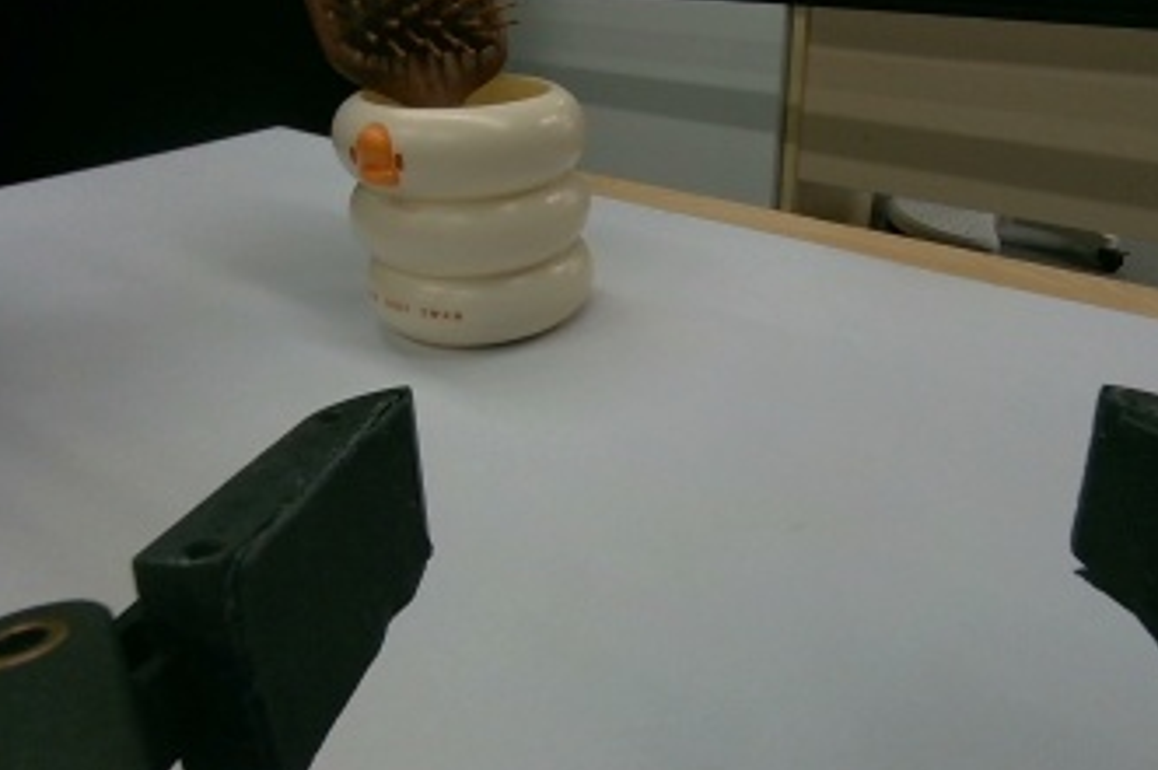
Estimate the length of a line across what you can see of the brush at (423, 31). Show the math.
Real size ≈ 7.5 cm
Edges: (316, 31), (505, 31)
Size in pixels = 505 - 316 = 189 px
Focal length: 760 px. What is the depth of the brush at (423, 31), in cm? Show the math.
Distance = focal length * real size / size in pixels = 760 * 7.5 / 189 = 30.2 cm
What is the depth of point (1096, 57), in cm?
118.8
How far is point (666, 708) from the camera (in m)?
0.181
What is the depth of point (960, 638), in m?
0.198
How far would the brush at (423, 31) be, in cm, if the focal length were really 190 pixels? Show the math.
Distance = focal length * real size / size in pixels = 190 * 7.5 / 189 = 7.5 cm
